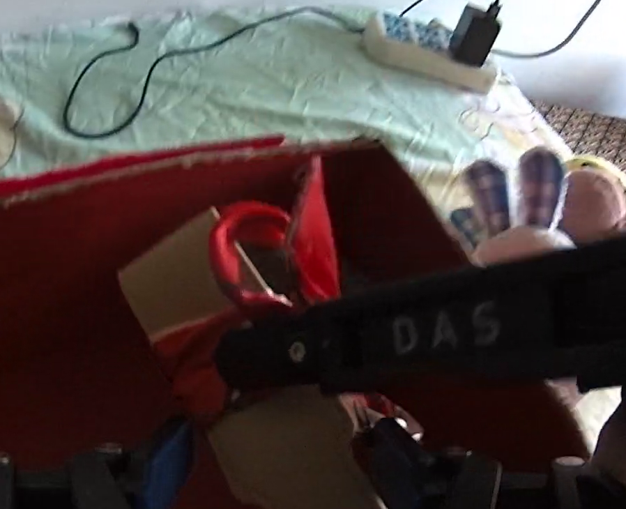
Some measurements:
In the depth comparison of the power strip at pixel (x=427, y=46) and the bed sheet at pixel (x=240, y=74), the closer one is the bed sheet.
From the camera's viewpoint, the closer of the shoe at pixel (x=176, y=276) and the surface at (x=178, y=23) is the shoe at pixel (x=176, y=276).
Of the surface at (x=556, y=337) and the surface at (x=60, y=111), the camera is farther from the surface at (x=60, y=111).
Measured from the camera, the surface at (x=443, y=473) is 100 millimetres away.
